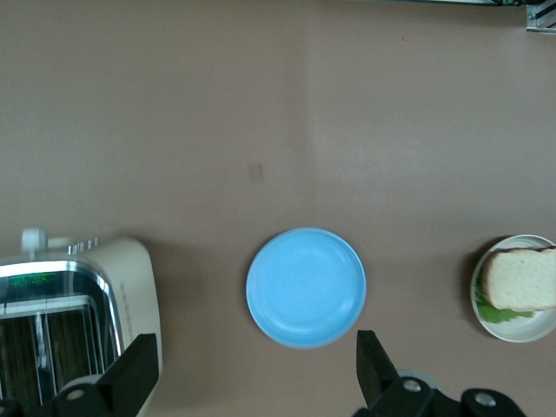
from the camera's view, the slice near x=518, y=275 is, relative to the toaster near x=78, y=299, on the right.
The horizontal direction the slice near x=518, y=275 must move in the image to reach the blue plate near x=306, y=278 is left.
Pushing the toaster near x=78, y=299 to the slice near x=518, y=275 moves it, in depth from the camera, farther
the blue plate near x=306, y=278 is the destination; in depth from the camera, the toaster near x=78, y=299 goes farther
